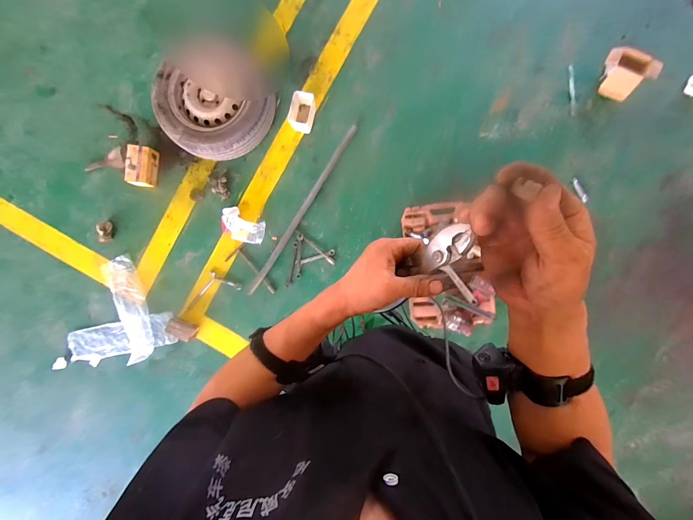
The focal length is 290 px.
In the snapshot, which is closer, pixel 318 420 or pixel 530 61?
pixel 318 420

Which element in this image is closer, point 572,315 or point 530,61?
point 572,315

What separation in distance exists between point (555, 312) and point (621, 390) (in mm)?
1623

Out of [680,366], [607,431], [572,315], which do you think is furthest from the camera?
[680,366]

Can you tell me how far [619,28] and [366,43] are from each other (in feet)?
4.01

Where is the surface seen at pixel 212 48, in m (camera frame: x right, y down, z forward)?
(-0.633, -1.002, 1.378)

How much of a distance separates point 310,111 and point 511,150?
38.08 inches

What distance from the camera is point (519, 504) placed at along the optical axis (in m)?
0.23

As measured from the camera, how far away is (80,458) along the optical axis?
142.7 centimetres

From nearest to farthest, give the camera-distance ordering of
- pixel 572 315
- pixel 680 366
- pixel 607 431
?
pixel 572 315 → pixel 607 431 → pixel 680 366

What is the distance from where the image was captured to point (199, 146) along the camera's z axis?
4.218ft

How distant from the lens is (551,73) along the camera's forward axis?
133.1 cm

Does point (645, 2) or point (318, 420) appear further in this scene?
point (645, 2)

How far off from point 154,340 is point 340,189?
1147 millimetres

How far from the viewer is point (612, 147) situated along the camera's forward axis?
1.38 metres

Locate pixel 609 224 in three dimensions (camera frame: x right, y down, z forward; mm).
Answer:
(1191, -163, 1320)

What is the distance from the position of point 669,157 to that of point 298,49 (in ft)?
5.97

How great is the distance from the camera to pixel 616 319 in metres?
1.33

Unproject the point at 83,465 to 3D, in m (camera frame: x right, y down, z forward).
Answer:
(-1.292, 1.004, 1.428)

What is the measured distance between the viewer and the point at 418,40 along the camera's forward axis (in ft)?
4.55

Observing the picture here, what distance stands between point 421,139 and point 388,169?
0.22m

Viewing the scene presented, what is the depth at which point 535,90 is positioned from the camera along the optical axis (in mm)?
1344

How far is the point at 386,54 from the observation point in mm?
1401
